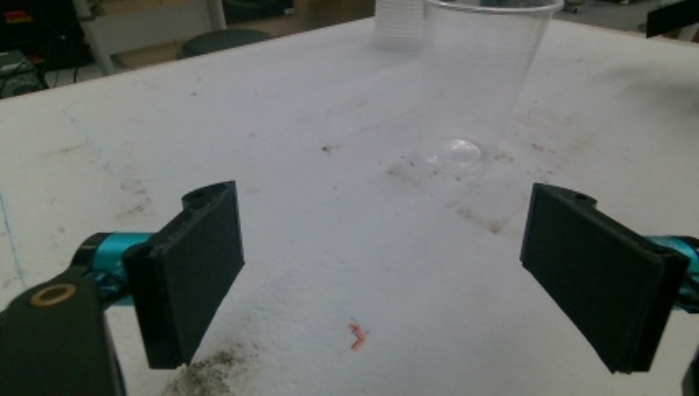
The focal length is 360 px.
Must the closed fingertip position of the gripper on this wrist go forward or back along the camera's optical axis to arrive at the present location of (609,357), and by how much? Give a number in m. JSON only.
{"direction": "back", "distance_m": 0.040}

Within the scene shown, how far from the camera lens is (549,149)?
0.249 metres

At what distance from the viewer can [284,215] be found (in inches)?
7.59

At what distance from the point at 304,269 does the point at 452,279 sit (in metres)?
0.067

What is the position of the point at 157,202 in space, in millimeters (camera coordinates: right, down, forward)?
(-108, 2, 201)

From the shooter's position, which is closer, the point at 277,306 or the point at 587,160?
the point at 277,306

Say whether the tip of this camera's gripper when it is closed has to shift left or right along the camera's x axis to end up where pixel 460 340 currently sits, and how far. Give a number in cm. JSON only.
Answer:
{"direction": "right", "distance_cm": 3.3}

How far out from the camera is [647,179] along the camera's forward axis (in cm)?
22.1

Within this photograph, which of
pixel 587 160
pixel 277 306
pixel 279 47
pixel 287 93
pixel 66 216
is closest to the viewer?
pixel 277 306

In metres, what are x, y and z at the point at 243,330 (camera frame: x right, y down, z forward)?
(-0.042, 0.052, 0.139)

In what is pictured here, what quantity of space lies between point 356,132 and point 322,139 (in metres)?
0.027

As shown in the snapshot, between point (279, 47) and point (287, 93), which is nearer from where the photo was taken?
point (287, 93)

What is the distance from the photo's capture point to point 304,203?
20.0cm

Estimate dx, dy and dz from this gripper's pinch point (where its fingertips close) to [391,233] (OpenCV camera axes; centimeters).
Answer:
(1.2, 1.0, 6.8)

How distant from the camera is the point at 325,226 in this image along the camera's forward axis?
18.6 cm

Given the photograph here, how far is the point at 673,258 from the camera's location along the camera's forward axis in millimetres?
63

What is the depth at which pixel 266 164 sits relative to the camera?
0.762 ft

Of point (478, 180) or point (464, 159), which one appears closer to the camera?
point (478, 180)

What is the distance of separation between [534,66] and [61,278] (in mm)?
438

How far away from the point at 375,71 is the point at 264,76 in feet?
0.367

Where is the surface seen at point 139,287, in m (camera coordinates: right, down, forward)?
(-0.039, 0.017, 0.066)

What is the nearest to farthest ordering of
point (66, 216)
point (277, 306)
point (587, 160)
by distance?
point (277, 306), point (66, 216), point (587, 160)

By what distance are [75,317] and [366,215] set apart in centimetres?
14.7

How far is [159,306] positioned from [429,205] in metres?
0.156

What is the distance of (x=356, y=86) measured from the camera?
335mm

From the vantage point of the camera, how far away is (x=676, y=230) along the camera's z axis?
0.605 ft

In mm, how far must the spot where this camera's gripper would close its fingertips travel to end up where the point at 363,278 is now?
54
